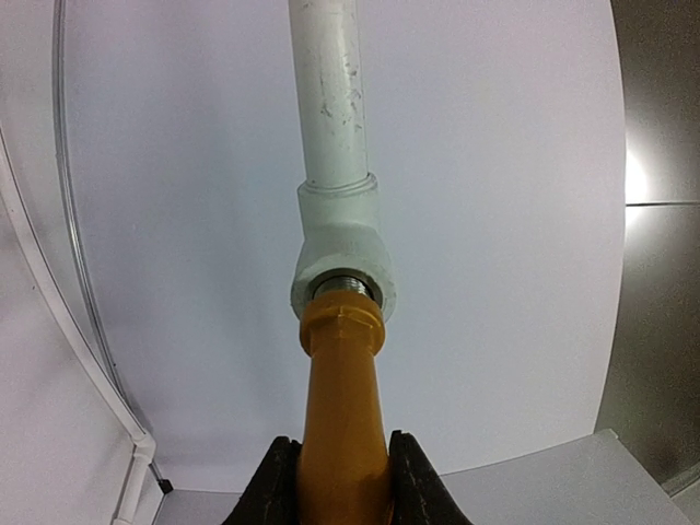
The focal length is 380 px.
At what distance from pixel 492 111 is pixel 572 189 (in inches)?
7.37

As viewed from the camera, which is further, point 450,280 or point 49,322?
point 450,280

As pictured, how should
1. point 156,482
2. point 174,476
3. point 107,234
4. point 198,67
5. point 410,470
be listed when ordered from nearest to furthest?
point 410,470
point 198,67
point 107,234
point 156,482
point 174,476

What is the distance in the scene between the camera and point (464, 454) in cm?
64.0

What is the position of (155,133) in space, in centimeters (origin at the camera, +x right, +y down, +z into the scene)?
(-26.2, -18.1, 46.5)

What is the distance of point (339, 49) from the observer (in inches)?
4.92

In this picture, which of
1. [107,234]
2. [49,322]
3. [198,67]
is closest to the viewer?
[49,322]

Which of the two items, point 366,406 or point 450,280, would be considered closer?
point 366,406

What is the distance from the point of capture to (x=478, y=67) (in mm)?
470

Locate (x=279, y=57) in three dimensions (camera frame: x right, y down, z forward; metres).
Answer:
(-0.084, -0.277, 0.453)

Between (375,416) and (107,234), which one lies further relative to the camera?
(107,234)

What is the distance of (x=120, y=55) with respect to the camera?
0.43 metres

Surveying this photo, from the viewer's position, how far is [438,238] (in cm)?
53.3

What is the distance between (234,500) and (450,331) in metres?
0.52

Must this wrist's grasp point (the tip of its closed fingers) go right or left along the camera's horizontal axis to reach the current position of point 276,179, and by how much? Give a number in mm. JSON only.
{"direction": "left", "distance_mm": 91}

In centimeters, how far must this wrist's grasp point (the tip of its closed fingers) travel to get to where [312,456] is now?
2.5

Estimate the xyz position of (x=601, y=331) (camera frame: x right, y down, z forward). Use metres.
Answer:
(0.494, 0.132, 0.595)

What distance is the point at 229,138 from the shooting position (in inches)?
18.74

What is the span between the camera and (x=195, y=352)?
55.4 cm

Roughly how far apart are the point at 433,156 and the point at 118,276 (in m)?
0.50

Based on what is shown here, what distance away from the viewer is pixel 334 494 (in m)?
0.07

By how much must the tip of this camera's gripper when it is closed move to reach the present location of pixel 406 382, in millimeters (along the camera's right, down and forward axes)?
(103, 144, 496)

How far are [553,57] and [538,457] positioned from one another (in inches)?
29.63

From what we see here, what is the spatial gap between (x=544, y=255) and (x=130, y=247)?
2.110 ft

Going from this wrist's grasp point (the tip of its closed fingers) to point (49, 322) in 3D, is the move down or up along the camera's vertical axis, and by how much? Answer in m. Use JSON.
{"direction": "down", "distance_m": 0.025}

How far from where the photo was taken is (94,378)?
461mm

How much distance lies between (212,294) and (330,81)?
45.7cm
